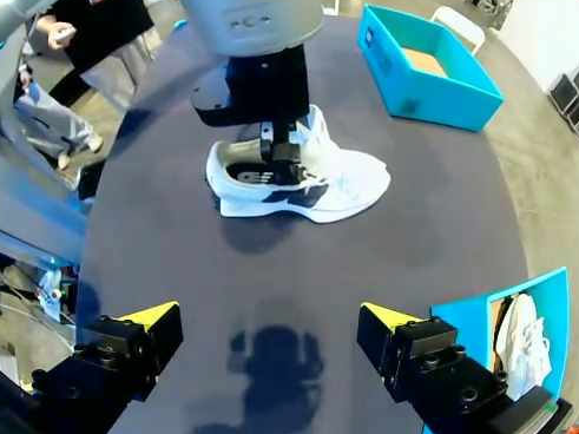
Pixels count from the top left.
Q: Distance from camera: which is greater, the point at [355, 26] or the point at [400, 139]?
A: the point at [355, 26]
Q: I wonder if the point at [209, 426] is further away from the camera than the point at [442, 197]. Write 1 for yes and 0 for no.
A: 0
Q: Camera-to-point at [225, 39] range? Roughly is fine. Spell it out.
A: twelve centimetres
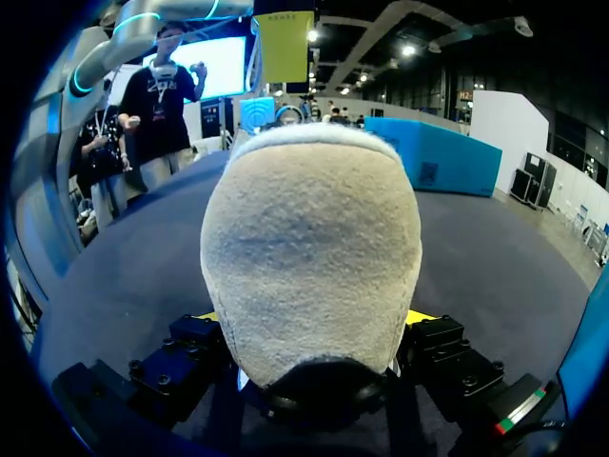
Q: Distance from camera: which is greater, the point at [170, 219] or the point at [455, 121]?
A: the point at [455, 121]
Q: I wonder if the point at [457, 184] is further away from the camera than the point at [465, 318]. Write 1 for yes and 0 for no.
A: 1
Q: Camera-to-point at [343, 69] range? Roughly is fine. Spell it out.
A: four hundred ninety centimetres
